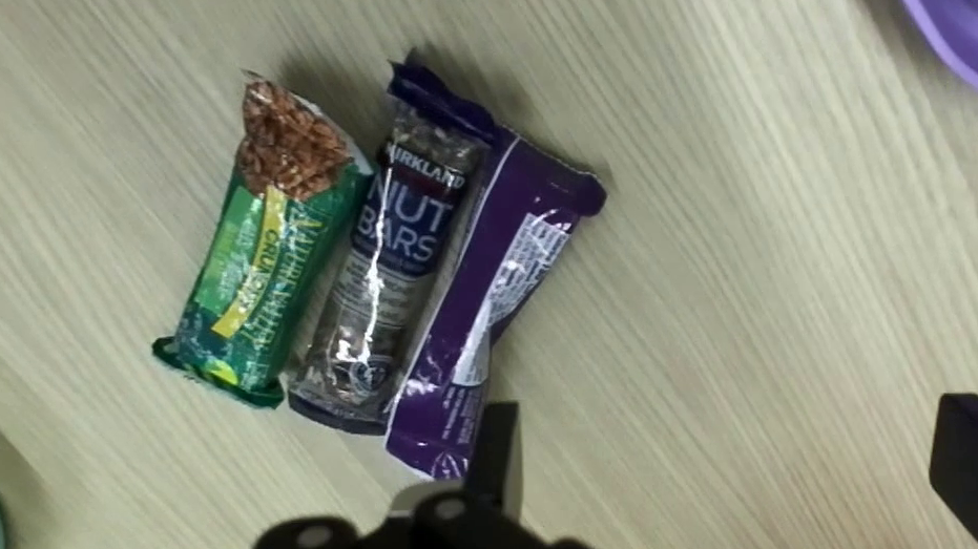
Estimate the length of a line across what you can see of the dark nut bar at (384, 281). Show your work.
True size ≈ 14.2 cm
Edge pixels: (338, 427), (447, 89)
Apparent size = √((447 - 338)² + (427 - 89)²) = 355 px
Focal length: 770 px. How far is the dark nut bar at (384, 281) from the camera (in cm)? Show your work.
Distance = focal length · true size / apparent size = 770 · 14.2 / 355 = 30.8 cm
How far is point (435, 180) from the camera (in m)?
0.273
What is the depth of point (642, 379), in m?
0.322
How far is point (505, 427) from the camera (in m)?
0.144
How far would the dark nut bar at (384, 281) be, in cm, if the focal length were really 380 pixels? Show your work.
Distance = focal length · true size / apparent size = 380 · 14.2 / 355 = 15.2 cm
